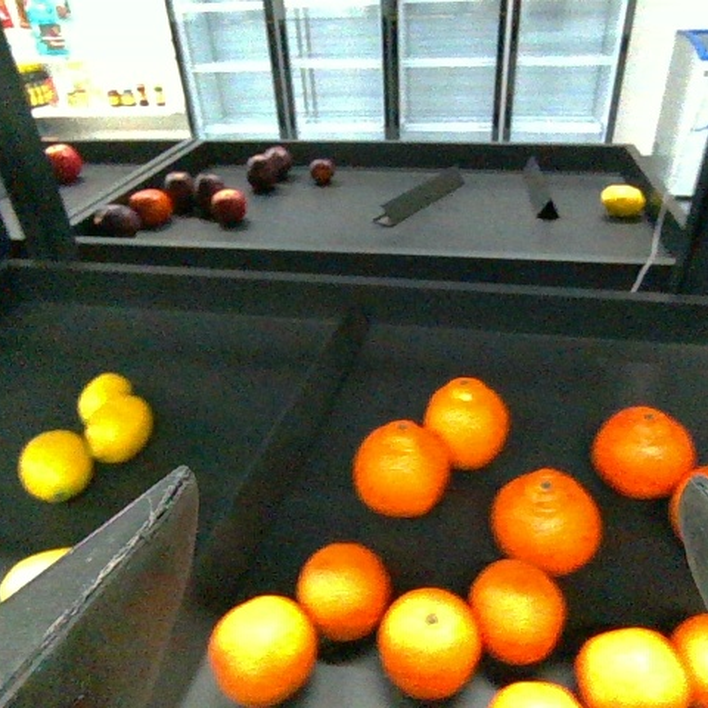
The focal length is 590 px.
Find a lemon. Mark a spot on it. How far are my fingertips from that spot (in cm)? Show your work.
Where the fingertips would meet: at (436, 493), depth ≈ 10.0 cm
Lemon: at (56, 465), depth ≈ 61.8 cm
Forward = object depth - fingertip depth = 61.8 - 10.0 = 51.8 cm
Right of the fingertips ≈ -36.1 cm
Down from the fingertips ≈ 8.8 cm
Straight-line distance = √(forward² + right² + down²) = √(51.8² + (-36.1)² + 8.8²) = 63.7 cm
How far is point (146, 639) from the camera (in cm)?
8.2
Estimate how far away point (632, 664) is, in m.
0.400
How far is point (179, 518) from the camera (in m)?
0.089
